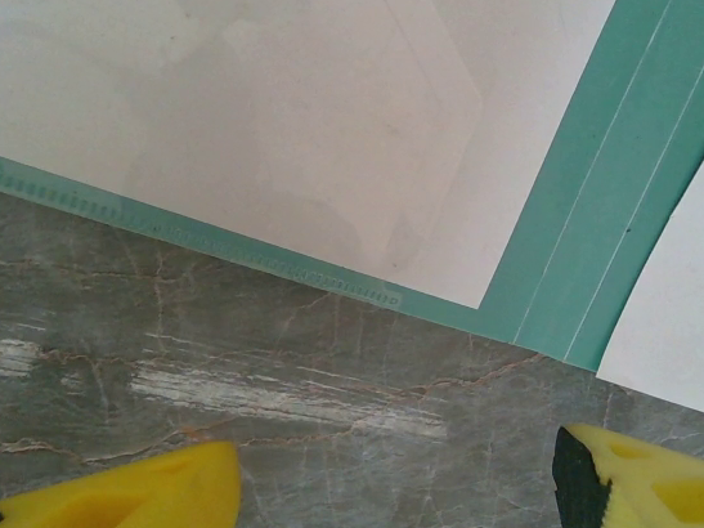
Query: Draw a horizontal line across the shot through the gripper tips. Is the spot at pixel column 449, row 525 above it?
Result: No.
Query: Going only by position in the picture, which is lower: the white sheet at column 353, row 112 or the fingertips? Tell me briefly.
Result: The fingertips are lower in the picture.
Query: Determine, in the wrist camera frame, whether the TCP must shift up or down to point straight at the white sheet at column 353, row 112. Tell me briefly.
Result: Needs to go up.
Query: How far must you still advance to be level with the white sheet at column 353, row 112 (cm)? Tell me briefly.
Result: Roughly 6.1 centimeters ahead of the tips.
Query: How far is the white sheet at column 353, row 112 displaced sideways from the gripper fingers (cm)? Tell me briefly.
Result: 1.1 centimeters left, roughly.
